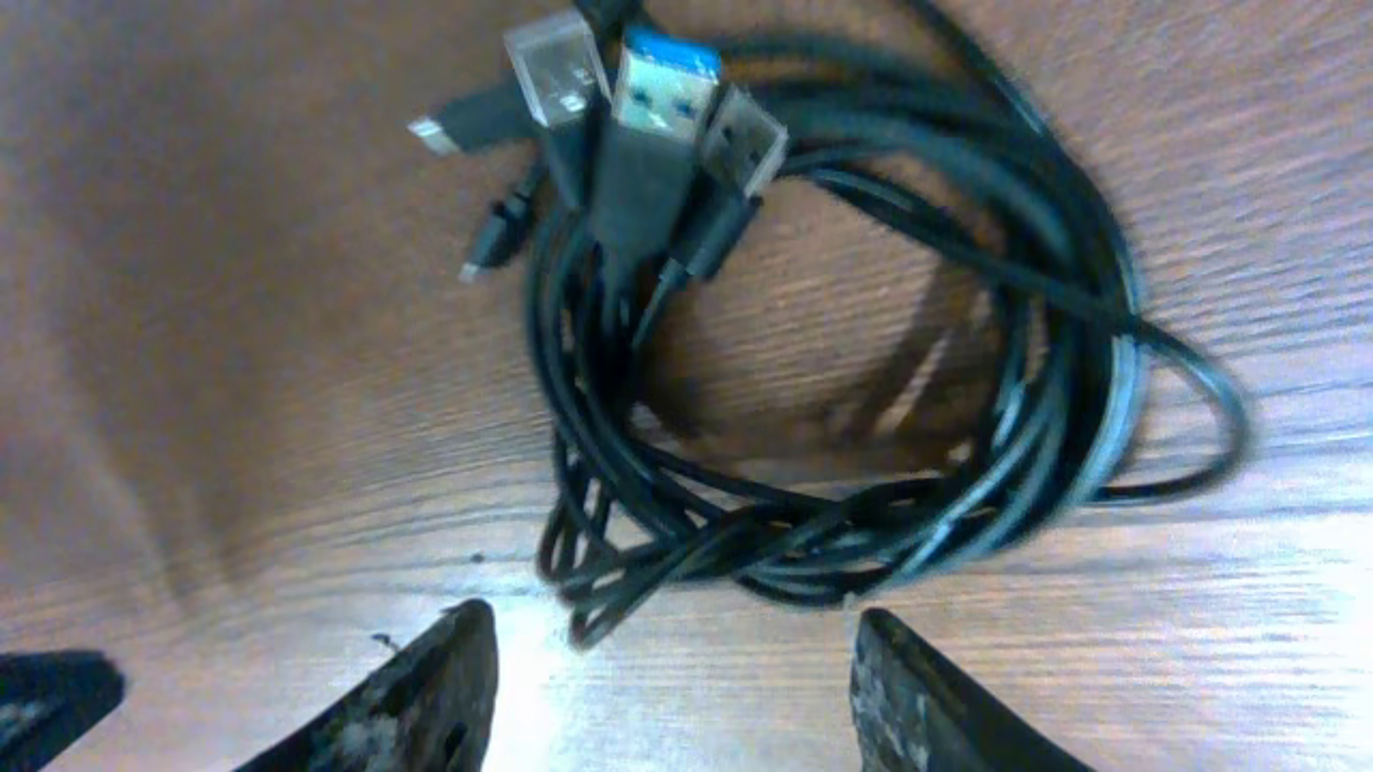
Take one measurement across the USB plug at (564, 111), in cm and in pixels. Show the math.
Real size ≈ 1.1 cm
Edges: (534, 122), (601, 99)
Size in the image = √((601 − 534)² + (122 − 99)²) = 71 px
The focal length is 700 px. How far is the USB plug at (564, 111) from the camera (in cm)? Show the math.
Distance = focal length × real size ÷ size in the image = 700 × 1.1 ÷ 71 = 10.8 cm
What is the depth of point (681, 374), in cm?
15.3
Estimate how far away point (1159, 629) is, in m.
0.126
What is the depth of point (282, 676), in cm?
24.2
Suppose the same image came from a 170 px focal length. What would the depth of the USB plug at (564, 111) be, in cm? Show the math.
Distance = focal length × real size ÷ size in the image = 170 × 1.1 ÷ 71 = 2.6 cm
